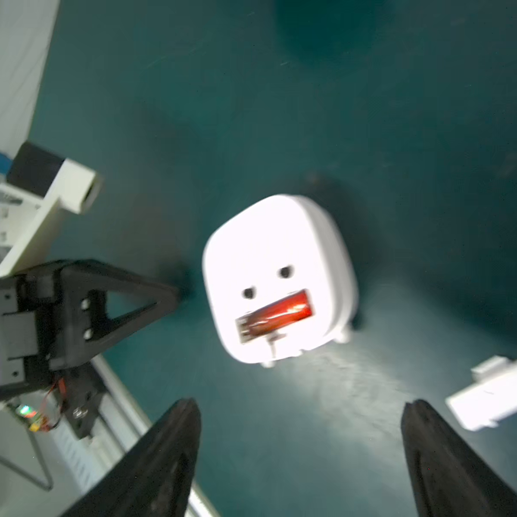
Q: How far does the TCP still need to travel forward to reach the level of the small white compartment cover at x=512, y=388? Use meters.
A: about 0.045 meters
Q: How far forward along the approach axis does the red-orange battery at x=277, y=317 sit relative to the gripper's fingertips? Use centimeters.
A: about 7.9 centimeters
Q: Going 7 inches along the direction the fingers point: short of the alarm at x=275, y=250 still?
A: no
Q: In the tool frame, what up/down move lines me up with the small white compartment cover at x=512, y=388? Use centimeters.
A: down by 3.8 centimeters
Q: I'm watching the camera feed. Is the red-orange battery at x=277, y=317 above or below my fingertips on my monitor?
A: above
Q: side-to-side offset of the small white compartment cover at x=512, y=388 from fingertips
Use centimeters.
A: right by 11.0 centimeters
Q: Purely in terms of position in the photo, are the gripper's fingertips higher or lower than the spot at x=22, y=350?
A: lower
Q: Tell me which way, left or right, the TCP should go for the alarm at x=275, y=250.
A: left
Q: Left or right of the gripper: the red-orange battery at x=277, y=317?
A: left
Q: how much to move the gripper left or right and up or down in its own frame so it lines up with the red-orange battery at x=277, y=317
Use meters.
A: left by 0.013 meters; down by 0.023 meters
